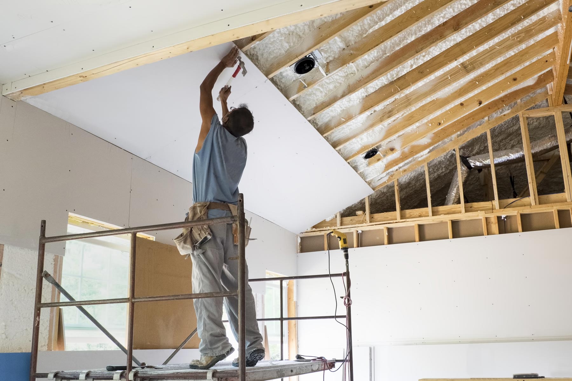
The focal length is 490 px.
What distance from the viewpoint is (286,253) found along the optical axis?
6.68 metres

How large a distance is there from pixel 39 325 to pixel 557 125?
6075mm

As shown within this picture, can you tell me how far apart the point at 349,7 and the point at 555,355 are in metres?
4.83

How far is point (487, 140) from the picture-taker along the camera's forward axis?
20.6ft

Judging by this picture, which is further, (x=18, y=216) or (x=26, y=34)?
(x=18, y=216)

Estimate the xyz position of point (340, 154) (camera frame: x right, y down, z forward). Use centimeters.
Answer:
(60, -40, 543)

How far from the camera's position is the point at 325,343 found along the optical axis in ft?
21.2

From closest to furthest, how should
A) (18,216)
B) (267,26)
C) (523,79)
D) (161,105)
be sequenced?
1. (267,26)
2. (18,216)
3. (161,105)
4. (523,79)

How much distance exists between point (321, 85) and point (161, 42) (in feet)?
6.67

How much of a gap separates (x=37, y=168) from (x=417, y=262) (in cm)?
470

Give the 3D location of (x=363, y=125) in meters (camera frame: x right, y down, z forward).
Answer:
(0.80, -0.67, 5.09)

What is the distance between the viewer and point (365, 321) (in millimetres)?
6312

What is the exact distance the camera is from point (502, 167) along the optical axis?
285 inches

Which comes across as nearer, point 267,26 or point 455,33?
point 267,26

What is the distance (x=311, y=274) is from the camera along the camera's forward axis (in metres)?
6.89

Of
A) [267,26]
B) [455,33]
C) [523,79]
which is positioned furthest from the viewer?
[523,79]

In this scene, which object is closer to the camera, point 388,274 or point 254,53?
point 254,53

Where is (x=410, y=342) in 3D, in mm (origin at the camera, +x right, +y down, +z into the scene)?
(1533, 1869, 6043)

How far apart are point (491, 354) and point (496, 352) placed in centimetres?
6

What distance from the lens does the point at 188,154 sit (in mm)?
4180

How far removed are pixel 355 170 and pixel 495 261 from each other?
6.68ft

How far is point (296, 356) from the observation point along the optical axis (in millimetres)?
4000

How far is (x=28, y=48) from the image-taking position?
8.27 ft
